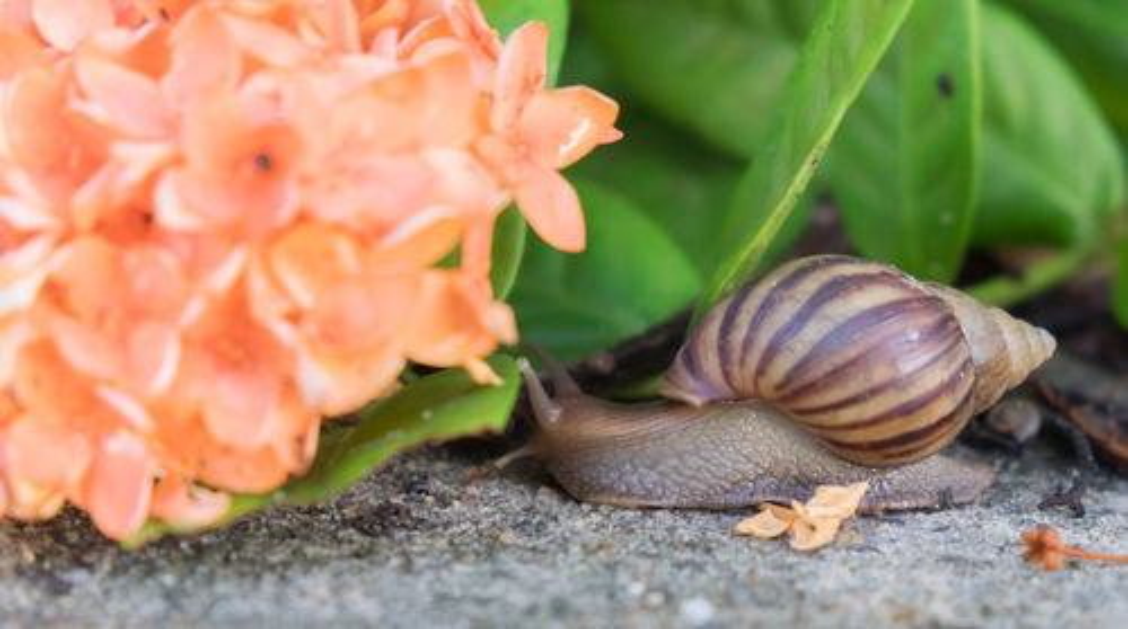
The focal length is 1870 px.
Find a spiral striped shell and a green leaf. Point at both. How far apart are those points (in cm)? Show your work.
Spiral striped shell: at (860, 355), depth ≈ 23.2 cm
Green leaf: at (384, 438), depth ≈ 21.4 cm
Offset across the image ≈ 5.8 cm
Depth offset = 23.2 − 21.4 = 1.8 cm
Straight-line distance = √(offset across the image² + depth offset²) = √(5.8² + 1.8²) = 6.1 cm
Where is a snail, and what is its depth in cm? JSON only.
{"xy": [799, 395], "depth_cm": 23.9}
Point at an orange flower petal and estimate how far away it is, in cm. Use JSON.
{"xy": [520, 73], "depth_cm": 21.5}
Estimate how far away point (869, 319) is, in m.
0.233
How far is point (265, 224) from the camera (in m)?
0.192
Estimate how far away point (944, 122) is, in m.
0.281
